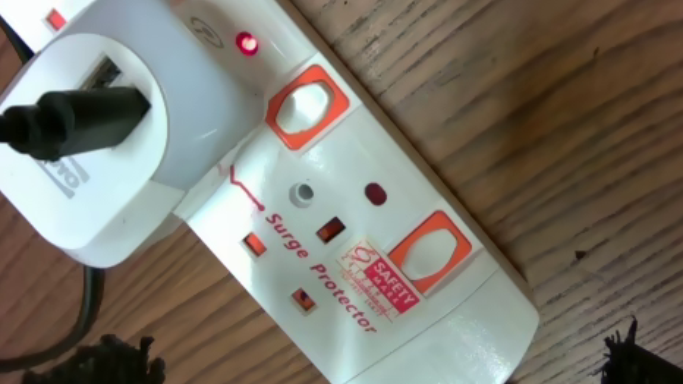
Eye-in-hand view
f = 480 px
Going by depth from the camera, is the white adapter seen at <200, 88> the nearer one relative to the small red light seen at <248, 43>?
Yes
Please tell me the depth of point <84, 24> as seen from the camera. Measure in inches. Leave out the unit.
4.2
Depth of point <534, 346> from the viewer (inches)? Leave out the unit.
6.3
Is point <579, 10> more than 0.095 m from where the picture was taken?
Yes
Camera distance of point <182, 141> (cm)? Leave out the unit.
10.9
